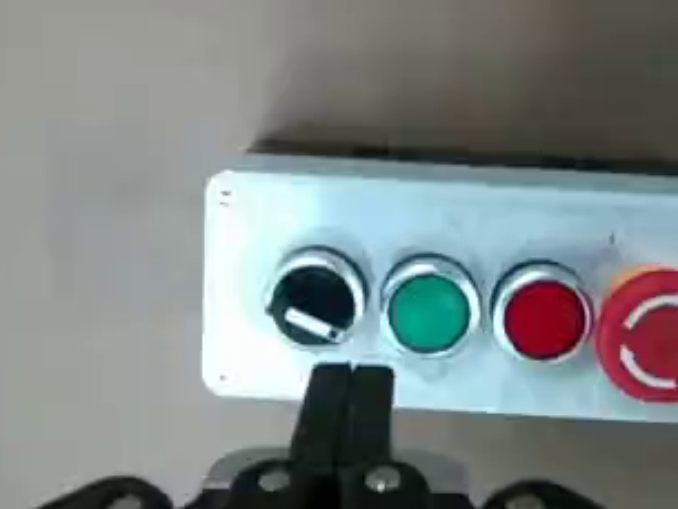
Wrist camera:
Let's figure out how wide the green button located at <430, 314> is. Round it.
Close to 2 centimetres.

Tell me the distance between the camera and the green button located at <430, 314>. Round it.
The green button located at <430, 314> sits about 25 centimetres away.

